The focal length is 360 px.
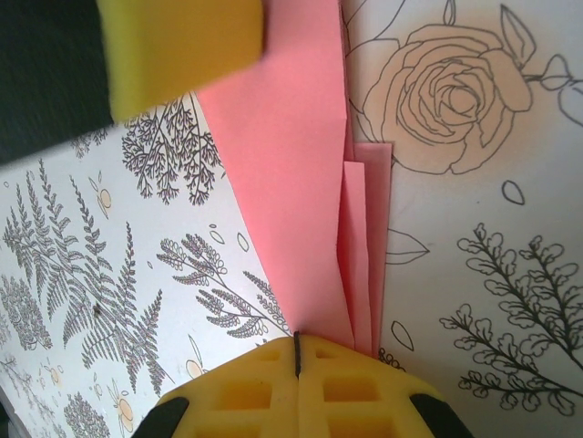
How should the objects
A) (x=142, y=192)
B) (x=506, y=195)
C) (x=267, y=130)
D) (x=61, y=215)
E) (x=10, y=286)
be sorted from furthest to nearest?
(x=10, y=286) → (x=61, y=215) → (x=142, y=192) → (x=267, y=130) → (x=506, y=195)

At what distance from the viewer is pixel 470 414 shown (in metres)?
0.07

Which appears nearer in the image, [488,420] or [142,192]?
[488,420]

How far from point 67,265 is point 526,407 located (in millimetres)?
187

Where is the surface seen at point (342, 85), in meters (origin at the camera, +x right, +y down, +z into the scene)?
(0.010, -0.027, 0.072)

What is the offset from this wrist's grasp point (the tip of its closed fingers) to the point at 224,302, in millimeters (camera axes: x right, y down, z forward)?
(-23, -10, 16)

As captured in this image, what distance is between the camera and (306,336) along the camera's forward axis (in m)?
0.09

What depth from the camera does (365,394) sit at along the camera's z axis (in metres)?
0.07

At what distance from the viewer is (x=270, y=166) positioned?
3.32 inches

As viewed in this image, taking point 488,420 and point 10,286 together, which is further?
point 10,286

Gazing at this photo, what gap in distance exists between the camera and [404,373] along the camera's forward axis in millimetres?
70

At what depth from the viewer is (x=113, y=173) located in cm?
13.2

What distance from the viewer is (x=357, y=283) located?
7.8cm

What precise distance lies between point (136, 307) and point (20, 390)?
0.678 feet

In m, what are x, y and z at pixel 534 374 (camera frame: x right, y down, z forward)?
(0.044, 0.028, 0.064)

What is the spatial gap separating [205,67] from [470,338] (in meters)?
0.07

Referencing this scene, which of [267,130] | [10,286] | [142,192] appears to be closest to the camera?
[267,130]

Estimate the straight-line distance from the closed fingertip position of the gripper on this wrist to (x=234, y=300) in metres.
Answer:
0.03

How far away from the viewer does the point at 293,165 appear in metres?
0.08

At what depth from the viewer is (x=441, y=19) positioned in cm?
6.2

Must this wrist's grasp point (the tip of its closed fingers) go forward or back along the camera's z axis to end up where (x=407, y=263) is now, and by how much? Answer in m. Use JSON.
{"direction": "back", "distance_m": 0.019}

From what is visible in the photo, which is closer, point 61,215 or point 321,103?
point 321,103

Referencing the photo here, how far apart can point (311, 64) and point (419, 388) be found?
6.6 cm

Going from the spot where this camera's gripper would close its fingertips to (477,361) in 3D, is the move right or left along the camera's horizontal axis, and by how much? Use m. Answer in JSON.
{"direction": "right", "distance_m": 0.035}

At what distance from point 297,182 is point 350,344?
1.54 inches

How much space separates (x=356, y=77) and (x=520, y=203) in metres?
0.04

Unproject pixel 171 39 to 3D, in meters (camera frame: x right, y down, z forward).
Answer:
(-0.020, -0.029, 0.058)
